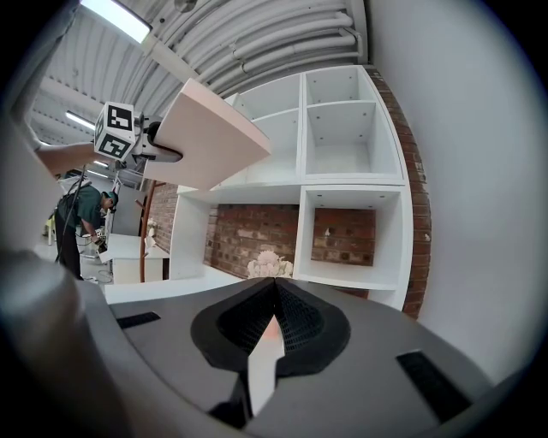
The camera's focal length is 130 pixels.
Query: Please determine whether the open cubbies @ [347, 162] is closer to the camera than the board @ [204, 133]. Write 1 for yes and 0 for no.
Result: 0
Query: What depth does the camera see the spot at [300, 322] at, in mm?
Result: Its depth is about 68 mm.
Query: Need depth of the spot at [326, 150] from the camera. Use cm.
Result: Roughly 59.1 cm from the viewpoint.
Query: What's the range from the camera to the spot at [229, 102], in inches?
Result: The camera is 24.0 in from the spot at [229, 102].
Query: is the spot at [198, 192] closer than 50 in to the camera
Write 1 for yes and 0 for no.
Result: 1
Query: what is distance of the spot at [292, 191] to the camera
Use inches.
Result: It's 17.1 in away.
